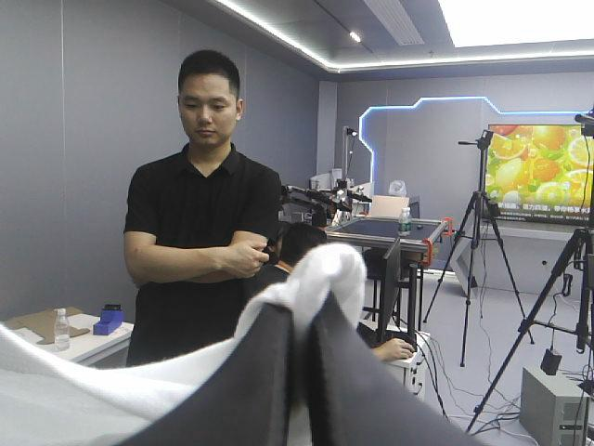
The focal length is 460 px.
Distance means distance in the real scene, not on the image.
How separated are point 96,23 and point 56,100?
0.50 m

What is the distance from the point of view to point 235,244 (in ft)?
3.78

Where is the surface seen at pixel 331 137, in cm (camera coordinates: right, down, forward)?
(44.0, -78.4, 559.1)

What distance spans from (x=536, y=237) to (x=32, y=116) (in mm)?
4407

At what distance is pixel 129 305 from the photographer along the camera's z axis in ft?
9.26

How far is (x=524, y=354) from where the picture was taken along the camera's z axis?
3241 millimetres

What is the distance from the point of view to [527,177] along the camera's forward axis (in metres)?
4.69

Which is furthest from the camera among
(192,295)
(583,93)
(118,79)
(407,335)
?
(583,93)

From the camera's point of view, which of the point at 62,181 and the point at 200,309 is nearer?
the point at 200,309

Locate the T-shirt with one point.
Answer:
(327, 271)

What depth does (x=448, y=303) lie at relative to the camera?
14.003ft

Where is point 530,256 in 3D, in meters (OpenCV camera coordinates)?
(2.332, 0.553, 4.596)

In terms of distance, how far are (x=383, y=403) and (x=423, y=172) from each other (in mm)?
5316

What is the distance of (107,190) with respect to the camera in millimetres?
2600

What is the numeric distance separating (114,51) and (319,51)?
269.3 centimetres

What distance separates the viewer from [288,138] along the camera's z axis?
4.92 m

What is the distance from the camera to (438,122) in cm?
511.7

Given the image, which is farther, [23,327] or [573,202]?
[573,202]
